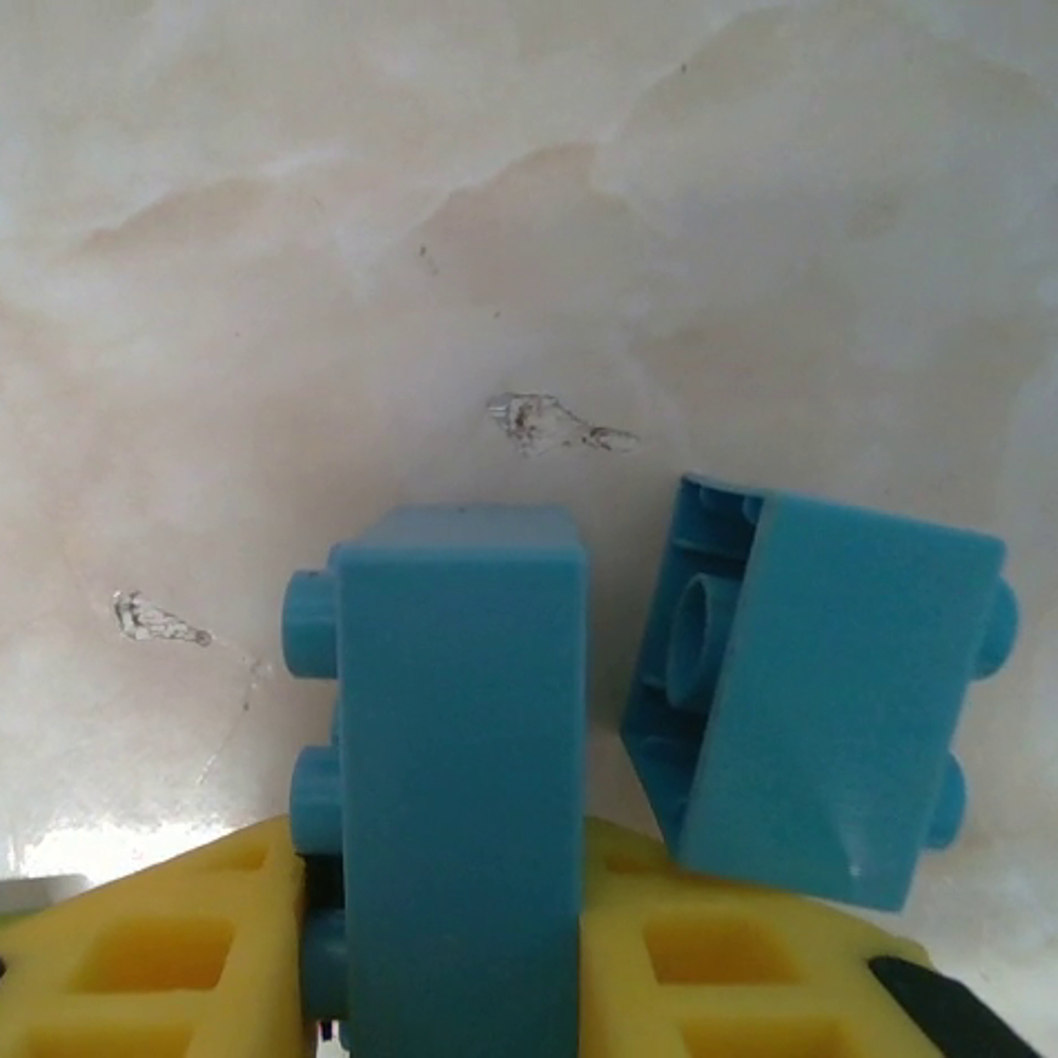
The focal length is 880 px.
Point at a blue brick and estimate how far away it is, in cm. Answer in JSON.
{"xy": [818, 640], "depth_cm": 6.9}
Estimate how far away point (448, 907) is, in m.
0.071
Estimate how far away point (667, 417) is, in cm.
9.8
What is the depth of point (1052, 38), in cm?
9.1
